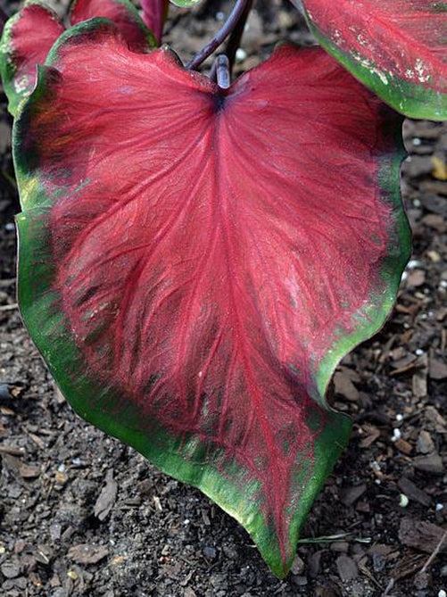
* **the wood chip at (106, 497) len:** 27 millimeters.
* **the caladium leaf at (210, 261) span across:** 175 millimeters.
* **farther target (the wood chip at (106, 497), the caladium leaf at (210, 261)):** The wood chip.
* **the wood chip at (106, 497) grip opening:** 9 millimeters.
